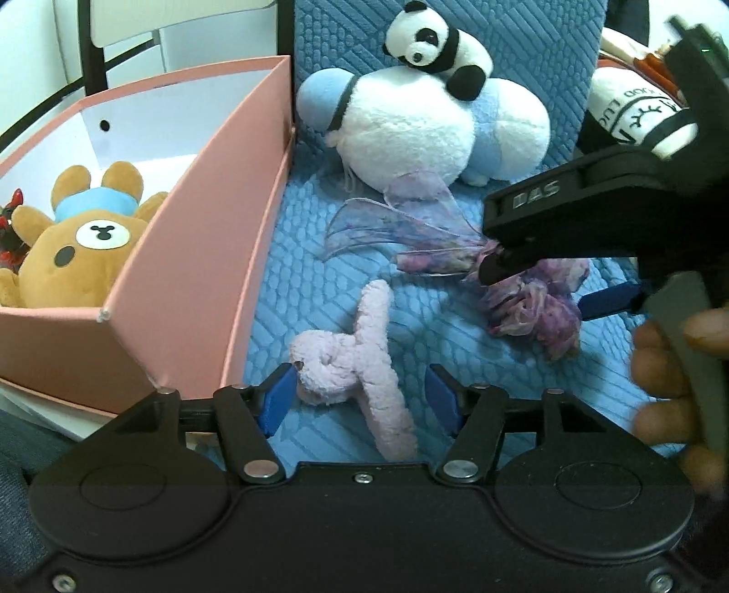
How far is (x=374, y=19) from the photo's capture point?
27.8 cm

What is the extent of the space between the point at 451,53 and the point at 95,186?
1.536ft

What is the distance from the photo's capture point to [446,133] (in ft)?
0.898

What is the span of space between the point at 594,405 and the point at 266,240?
28.1 cm

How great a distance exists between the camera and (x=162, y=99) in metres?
0.317

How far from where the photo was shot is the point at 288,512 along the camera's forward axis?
0.048m

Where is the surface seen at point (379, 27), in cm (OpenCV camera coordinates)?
(1.6, -28.2, 28.6)

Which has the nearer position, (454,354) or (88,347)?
(88,347)

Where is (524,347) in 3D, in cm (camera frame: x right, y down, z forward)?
(11.7, 4.1, 22.7)

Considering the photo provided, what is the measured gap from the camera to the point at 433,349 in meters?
0.226

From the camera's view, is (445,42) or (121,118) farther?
(121,118)

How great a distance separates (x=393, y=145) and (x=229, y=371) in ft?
0.727

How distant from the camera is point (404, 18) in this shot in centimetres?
22.8

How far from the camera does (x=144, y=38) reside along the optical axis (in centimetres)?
54.5

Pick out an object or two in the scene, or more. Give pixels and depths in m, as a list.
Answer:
- small panda [437, 46]: 0.240 m
- brown teddy bear [77, 246]: 0.138 m
- blue quilted cushion [296, 255]: 0.274 m
- pink box [200, 219]: 0.141 m

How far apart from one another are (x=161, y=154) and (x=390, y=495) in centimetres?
48.1

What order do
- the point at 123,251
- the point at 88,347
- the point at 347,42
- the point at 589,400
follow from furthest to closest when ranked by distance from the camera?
1. the point at 347,42
2. the point at 589,400
3. the point at 123,251
4. the point at 88,347

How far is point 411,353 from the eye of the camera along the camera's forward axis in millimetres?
223
